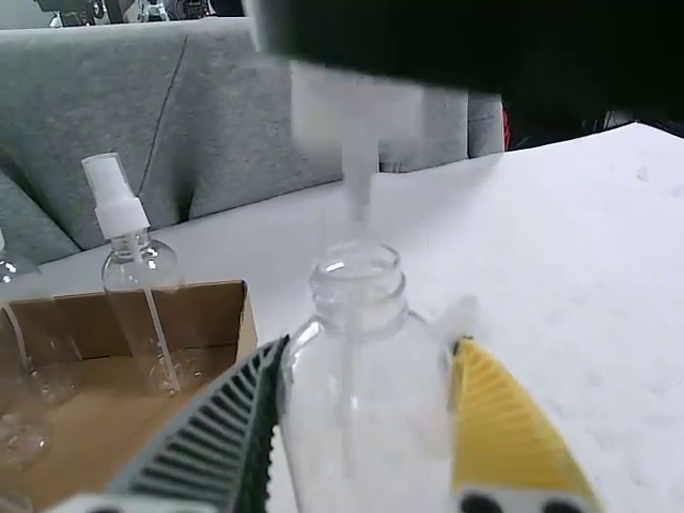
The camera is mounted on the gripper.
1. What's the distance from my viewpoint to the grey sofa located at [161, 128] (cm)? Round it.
43cm
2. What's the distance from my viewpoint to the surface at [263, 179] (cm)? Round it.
48cm
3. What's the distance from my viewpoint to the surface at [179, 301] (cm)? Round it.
30cm
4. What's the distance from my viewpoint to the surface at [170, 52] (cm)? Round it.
40cm
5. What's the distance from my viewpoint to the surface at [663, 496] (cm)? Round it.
23cm
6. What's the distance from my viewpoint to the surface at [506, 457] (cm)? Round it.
9cm
